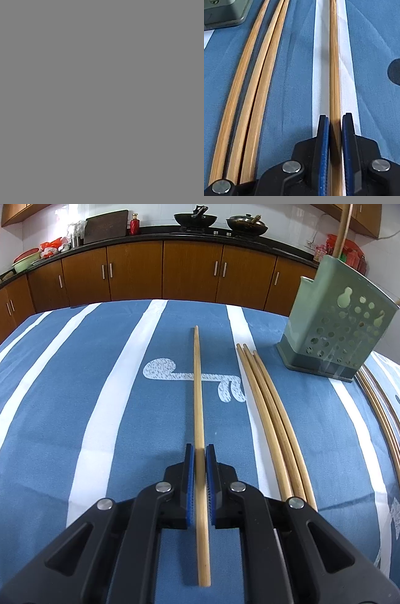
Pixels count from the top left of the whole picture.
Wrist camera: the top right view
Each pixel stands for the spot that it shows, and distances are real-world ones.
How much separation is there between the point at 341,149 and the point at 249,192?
0.202 feet

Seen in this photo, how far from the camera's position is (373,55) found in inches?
6.20

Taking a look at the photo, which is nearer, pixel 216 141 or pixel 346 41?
pixel 216 141

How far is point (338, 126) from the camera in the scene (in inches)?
5.10

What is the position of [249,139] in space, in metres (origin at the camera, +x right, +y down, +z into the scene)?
(-0.032, 0.026, 0.136)

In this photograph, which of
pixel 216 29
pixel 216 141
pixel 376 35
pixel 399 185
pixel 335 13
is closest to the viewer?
pixel 399 185

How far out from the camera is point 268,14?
0.675 ft

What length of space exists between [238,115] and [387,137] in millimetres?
95

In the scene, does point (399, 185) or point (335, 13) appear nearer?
point (399, 185)

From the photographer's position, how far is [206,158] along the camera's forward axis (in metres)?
0.14

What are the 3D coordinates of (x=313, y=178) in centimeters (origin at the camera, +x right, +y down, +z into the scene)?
(0.3, 2.9, 7.9)

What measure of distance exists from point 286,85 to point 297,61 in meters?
0.02

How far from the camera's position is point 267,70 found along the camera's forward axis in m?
0.16

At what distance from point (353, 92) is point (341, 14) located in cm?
8.4

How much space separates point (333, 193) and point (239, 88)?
0.314ft

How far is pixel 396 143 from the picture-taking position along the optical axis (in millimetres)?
120

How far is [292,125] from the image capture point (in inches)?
5.50

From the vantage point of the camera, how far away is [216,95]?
0.16 meters

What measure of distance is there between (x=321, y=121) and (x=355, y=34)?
8.8 centimetres

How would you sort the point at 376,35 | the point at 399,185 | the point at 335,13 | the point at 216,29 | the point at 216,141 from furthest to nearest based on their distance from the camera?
the point at 216,29 > the point at 335,13 > the point at 376,35 > the point at 216,141 > the point at 399,185

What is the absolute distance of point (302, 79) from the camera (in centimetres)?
15.7

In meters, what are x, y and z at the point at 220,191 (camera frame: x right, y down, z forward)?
(-0.029, 0.032, 0.071)
